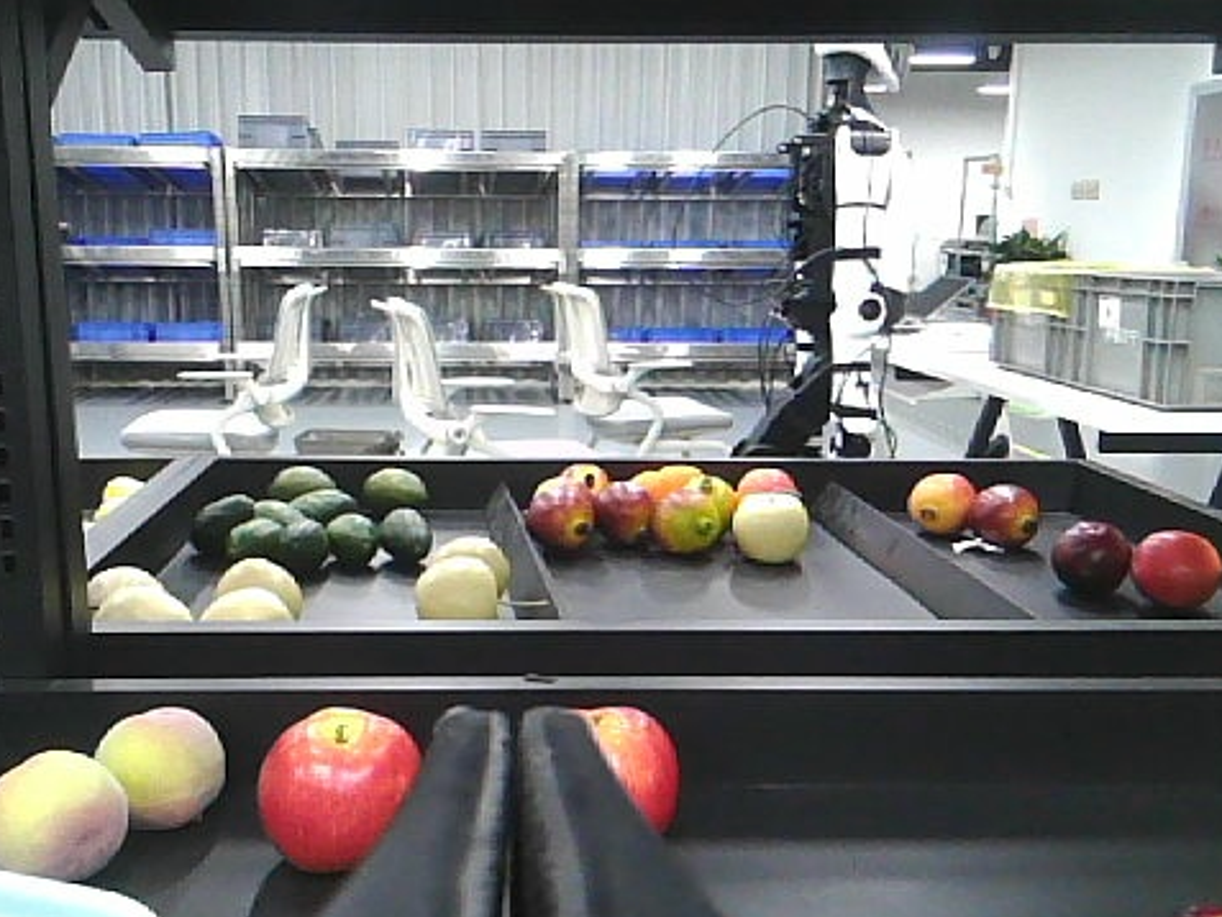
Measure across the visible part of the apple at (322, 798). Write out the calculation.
Actual span: about 9.3 cm
Edge pixels: (287, 857), (373, 714)
Apparent span = sqrt((373 - 287)^2 + (857 - 714)^2) = 167 px
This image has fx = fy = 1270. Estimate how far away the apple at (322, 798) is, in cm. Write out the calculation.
Depth = focal length * actual span / apparent span = 1270 * 9.3 / 167 = 70.7 cm
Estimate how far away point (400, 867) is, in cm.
8.7
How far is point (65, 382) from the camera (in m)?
0.909
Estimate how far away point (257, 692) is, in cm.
84.6
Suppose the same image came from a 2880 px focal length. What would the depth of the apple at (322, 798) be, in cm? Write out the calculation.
Depth = focal length * actual span / apparent span = 2880 * 9.3 / 167 = 160.4 cm
